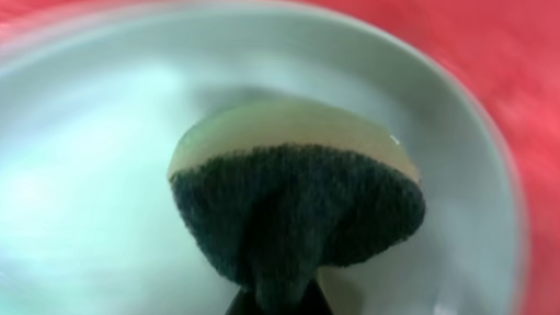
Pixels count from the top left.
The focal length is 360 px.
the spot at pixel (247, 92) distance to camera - 3.5 in.
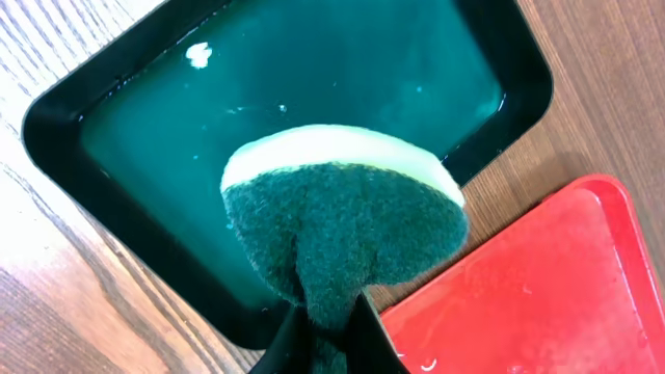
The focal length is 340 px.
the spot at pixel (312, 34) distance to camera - 8.6 in.
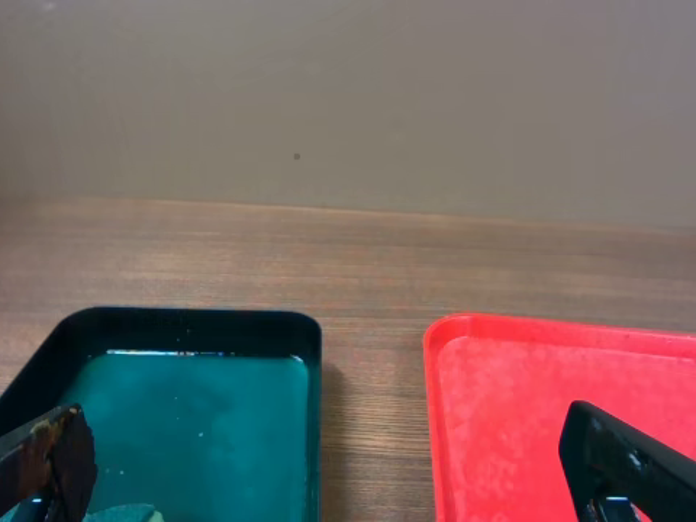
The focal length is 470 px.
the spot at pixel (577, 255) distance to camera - 21.1 in.
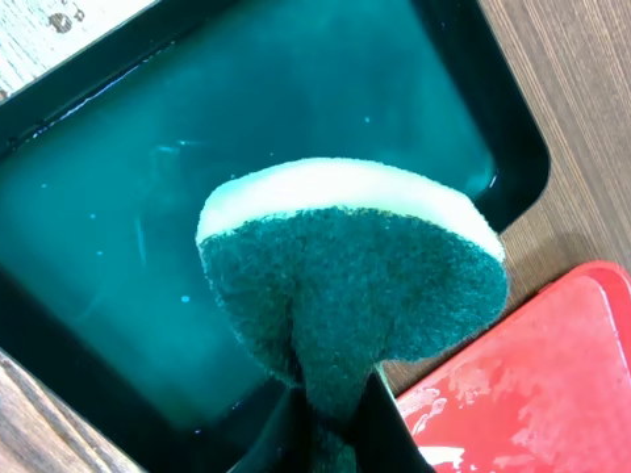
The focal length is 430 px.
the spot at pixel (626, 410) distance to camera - 13.5 in.
